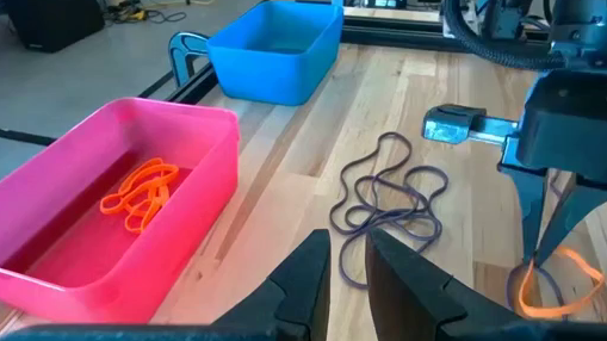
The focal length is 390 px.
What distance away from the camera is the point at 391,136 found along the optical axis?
405 millimetres

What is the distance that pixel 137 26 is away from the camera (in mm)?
3316

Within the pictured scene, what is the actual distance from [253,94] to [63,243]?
25.5cm

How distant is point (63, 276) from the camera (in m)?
0.280

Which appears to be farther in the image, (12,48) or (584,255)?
(12,48)

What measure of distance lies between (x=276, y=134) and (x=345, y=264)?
18.6 centimetres

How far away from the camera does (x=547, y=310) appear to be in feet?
0.786

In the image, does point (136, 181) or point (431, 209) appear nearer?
point (431, 209)

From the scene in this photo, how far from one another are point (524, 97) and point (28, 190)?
0.508 metres

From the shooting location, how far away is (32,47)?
299.4 cm

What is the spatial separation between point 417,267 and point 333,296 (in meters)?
0.193

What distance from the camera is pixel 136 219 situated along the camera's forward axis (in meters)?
0.317

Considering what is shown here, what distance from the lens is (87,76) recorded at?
260.4 centimetres

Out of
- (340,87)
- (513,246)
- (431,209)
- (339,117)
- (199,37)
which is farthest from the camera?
(199,37)

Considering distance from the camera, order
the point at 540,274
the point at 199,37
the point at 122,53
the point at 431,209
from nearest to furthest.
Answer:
the point at 540,274, the point at 431,209, the point at 199,37, the point at 122,53

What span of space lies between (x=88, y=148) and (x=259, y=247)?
0.169m

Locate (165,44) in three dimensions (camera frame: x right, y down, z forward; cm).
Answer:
(-105.1, -95.7, 299.5)

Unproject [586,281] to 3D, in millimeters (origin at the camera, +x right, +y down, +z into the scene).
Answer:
(196, 77, 257)

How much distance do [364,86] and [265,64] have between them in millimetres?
137

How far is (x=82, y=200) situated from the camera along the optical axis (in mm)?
328

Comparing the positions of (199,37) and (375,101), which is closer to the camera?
(375,101)

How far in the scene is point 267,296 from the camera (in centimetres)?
6.7

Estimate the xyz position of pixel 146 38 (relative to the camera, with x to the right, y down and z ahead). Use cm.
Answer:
(-123.6, -103.5, 309.6)
